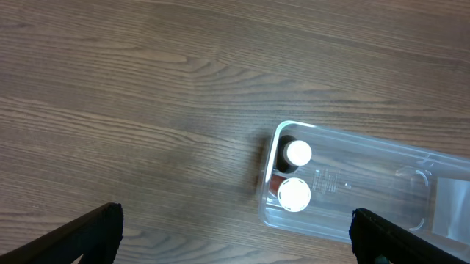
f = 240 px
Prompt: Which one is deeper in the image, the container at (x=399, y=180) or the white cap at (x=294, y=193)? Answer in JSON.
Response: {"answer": "container"}

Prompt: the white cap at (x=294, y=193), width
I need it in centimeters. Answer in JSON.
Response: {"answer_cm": 3.3}

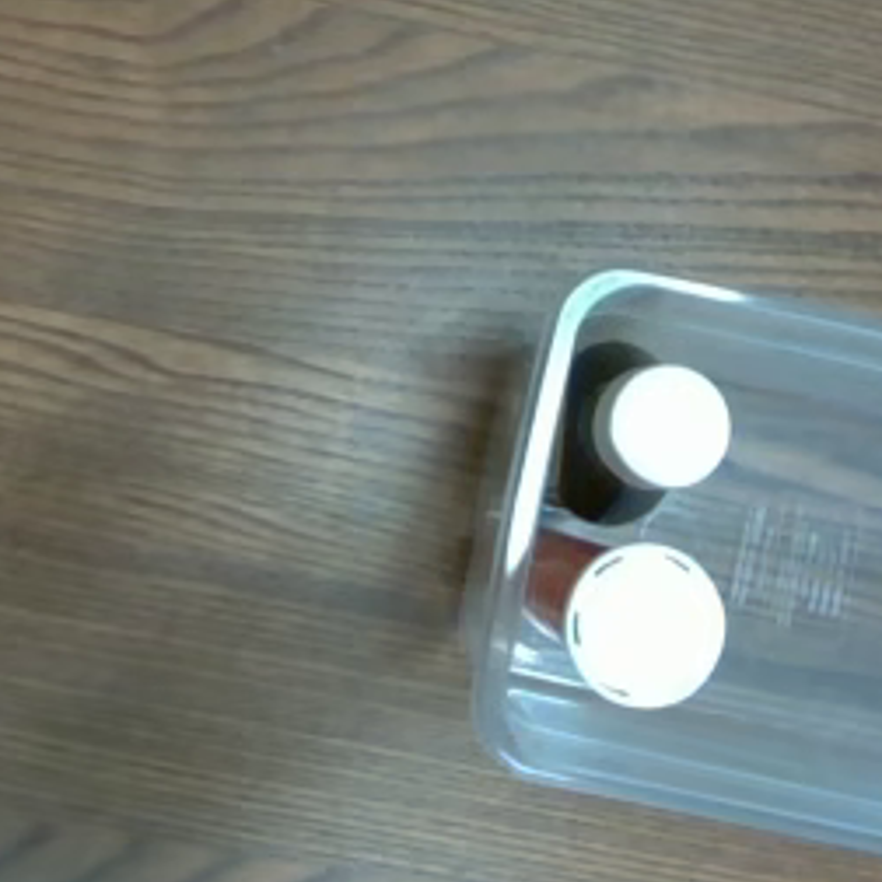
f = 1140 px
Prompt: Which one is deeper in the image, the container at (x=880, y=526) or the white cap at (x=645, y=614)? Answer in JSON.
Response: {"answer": "container"}

